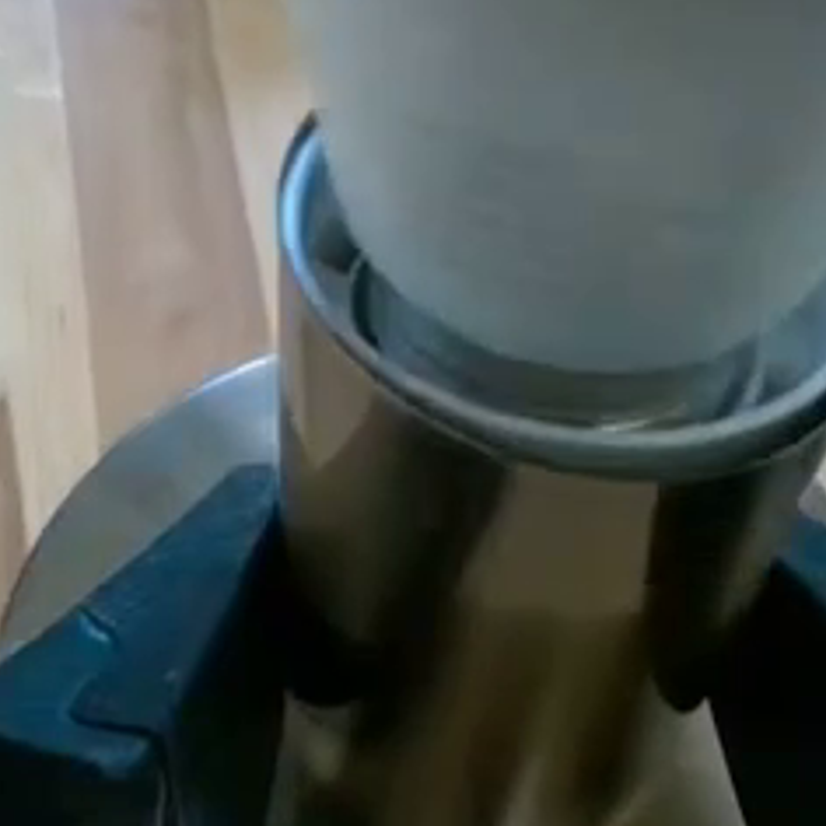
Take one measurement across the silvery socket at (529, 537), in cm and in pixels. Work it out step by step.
Real size ≈ 3.6 cm
Opposite edges: (285, 533), (782, 543)
Apparent size = sqrt((782 - 285)^2 + (543 - 533)^2) = 497 px
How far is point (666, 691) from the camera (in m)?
0.085
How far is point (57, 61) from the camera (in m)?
0.306
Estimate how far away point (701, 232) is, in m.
0.057
